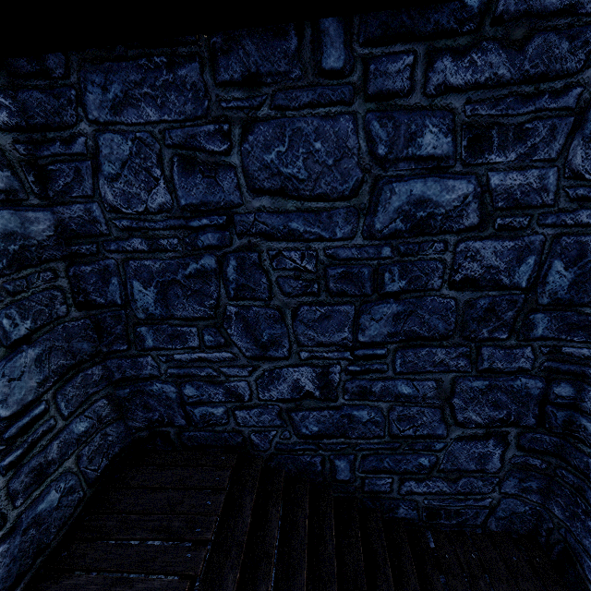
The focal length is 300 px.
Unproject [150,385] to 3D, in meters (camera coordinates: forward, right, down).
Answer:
(4.05, -1.98, 1.23)

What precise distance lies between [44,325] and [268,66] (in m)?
3.44

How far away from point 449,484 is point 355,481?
134cm

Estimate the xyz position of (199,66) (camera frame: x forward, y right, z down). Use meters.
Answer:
(2.73, -0.89, -2.11)

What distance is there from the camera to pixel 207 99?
2812mm

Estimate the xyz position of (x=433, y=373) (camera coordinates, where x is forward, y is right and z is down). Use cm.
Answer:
(366, 171, 97)

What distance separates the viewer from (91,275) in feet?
11.4

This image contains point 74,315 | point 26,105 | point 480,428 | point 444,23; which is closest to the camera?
point 444,23

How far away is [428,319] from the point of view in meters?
3.42

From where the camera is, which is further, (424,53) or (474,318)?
(474,318)

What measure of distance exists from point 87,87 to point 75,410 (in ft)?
11.4

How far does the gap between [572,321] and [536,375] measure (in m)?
0.75

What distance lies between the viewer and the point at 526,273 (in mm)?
3156

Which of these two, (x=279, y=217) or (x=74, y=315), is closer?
(x=279, y=217)

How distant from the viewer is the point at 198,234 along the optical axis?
10.7 ft

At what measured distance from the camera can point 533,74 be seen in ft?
8.41

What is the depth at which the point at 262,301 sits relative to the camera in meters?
3.49

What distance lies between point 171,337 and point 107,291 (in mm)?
927

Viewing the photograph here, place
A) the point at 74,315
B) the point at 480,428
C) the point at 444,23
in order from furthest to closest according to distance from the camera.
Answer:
1. the point at 480,428
2. the point at 74,315
3. the point at 444,23

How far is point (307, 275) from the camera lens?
11.0 feet

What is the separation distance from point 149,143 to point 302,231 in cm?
178

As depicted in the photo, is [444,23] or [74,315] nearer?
[444,23]

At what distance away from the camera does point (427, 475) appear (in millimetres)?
4238
